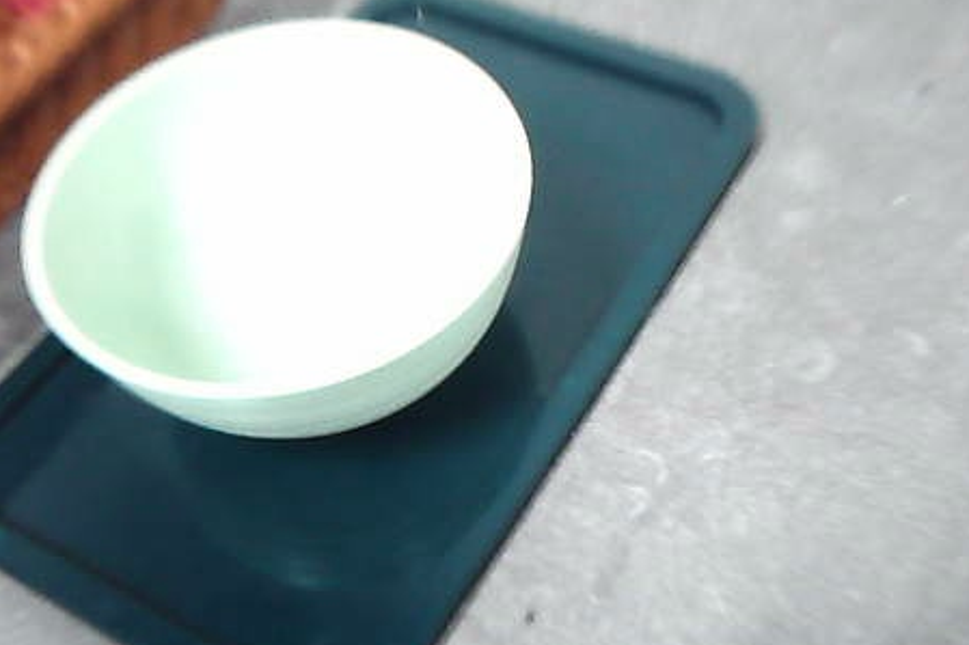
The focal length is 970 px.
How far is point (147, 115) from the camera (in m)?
0.285
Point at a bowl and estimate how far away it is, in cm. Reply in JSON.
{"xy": [275, 227], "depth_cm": 31.2}
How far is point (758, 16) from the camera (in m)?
0.372
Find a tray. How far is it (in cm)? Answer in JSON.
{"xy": [260, 568], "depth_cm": 27.1}
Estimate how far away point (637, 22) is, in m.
0.375
